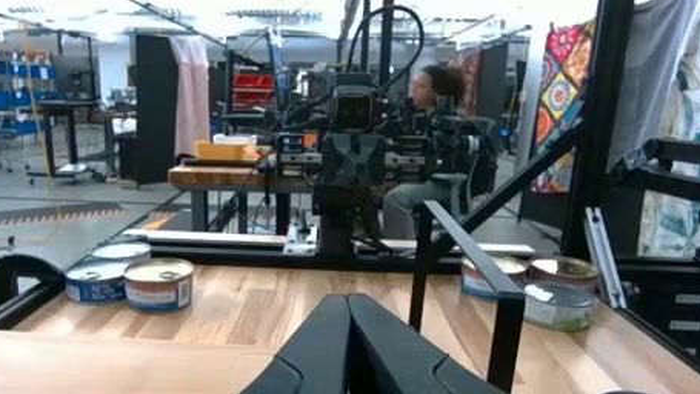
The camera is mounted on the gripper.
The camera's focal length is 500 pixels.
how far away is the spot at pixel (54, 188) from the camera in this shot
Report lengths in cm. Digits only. 482.3
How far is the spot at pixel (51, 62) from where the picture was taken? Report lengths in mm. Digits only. 4653
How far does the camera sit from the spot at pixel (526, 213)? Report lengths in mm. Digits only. 4449
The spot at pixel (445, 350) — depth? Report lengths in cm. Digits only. 53.2
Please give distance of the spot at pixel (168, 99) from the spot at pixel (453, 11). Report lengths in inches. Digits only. 113.8
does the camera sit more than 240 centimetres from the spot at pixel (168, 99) yes
